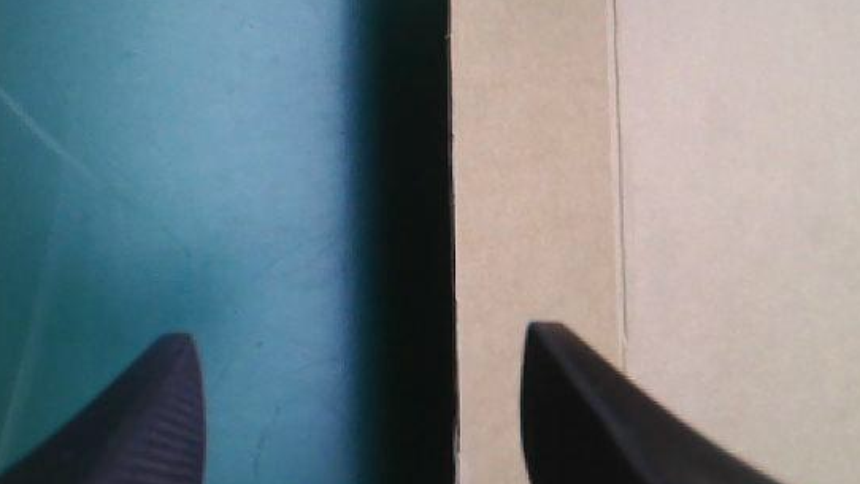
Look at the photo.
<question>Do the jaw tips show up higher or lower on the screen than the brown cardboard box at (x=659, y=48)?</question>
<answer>The jaw tips are lower in the photo.</answer>
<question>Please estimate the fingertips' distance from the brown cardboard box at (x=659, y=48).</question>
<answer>Around 227 millimetres, I'd say.</answer>
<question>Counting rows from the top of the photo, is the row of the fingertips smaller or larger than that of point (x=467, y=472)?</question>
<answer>The row number is smaller for the fingertips.</answer>
